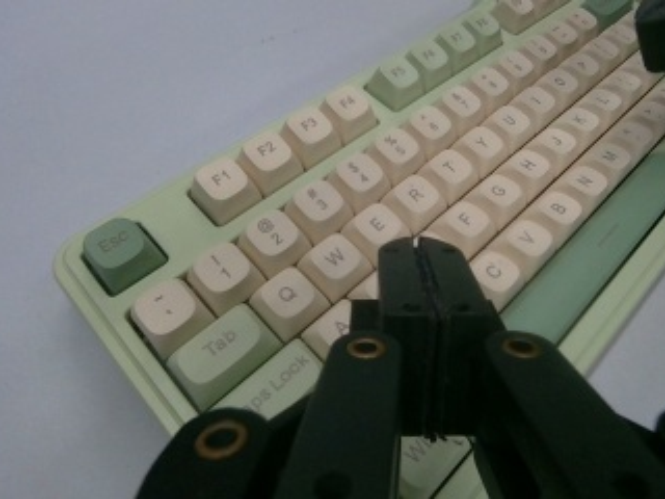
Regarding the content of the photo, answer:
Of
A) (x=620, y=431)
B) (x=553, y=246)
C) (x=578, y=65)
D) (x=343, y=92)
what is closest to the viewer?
(x=620, y=431)

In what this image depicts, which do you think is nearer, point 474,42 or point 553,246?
point 553,246

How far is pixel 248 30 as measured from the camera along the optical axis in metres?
0.268

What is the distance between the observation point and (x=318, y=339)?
127 millimetres

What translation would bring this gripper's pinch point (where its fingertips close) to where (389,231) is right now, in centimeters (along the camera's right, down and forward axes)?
(0.0, -1.3, 3.4)

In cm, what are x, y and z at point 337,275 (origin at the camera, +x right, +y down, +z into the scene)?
(0.2, 0.8, 13.8)

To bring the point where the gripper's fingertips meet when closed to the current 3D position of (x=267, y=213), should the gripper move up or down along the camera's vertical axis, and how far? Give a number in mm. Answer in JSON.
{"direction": "up", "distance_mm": 19}

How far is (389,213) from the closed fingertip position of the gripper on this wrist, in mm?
42

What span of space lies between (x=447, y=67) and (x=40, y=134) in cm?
19.1

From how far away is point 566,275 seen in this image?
0.138m

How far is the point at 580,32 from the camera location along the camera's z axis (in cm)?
20.6

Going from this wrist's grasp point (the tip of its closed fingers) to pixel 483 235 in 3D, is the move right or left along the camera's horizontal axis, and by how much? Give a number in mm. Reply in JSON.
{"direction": "right", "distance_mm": 32}

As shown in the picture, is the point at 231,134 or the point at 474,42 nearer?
the point at 474,42

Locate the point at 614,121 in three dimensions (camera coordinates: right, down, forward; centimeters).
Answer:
(11.9, -5.4, 18.1)

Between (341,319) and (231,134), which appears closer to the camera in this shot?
(341,319)

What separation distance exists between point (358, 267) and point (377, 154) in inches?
1.81

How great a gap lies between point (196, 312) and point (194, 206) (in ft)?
0.139

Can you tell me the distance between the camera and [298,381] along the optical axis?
0.120 meters

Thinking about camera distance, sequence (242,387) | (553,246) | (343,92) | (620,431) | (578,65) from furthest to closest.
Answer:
(578,65) > (343,92) > (553,246) > (242,387) > (620,431)

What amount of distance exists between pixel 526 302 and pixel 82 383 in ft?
0.477

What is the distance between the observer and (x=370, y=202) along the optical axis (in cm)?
15.5

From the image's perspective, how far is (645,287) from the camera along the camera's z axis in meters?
0.142

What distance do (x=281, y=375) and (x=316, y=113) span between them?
9.5 cm

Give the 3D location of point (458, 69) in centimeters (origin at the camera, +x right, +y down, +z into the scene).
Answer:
(5.5, -7.9, 19.4)

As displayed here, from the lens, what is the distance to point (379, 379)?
60 mm

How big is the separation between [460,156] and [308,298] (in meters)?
0.078

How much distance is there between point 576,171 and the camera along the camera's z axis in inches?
6.35
